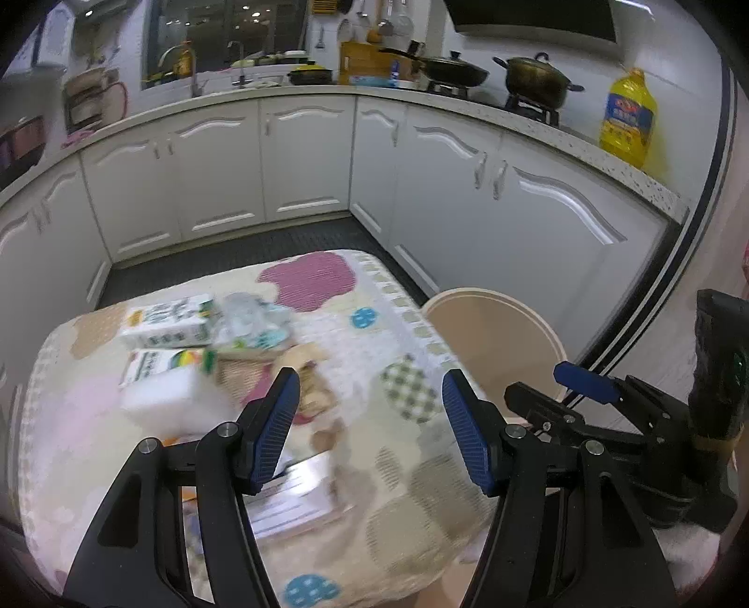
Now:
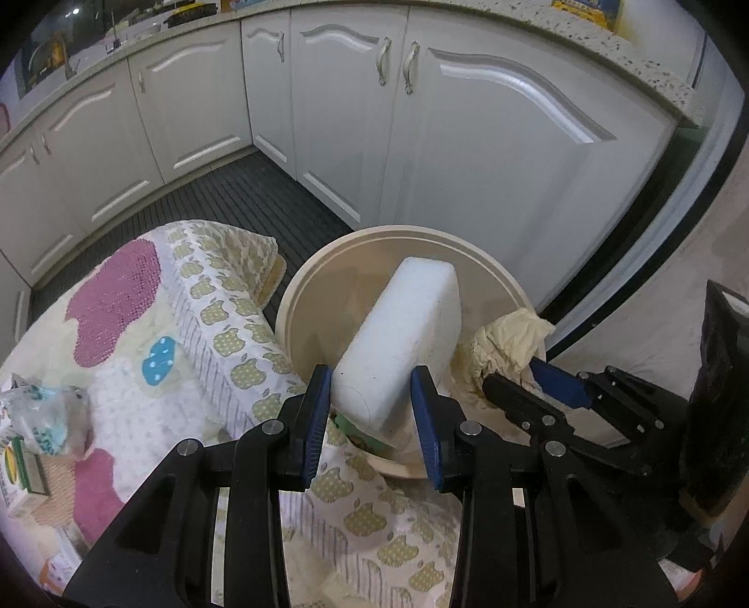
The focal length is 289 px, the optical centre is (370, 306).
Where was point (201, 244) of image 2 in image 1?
[381, 267]
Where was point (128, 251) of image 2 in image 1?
[319, 257]
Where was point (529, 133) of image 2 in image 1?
[573, 236]
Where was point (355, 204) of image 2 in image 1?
[437, 278]
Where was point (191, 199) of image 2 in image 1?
[288, 241]
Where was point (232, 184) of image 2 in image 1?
[327, 239]
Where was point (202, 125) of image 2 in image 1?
[310, 180]
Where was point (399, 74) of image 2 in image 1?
[490, 182]
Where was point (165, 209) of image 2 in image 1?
[262, 242]
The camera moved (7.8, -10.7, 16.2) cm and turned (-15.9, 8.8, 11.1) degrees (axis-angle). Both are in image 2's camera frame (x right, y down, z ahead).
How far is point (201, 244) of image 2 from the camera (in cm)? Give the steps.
In image 1: (381, 267)
Lens distortion: too large to triangulate
Estimated depth ≈ 21.0 cm
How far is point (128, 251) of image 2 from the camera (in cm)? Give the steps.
In image 1: (319, 257)
Lens distortion: too large to triangulate
Estimated depth ≈ 20.1 cm
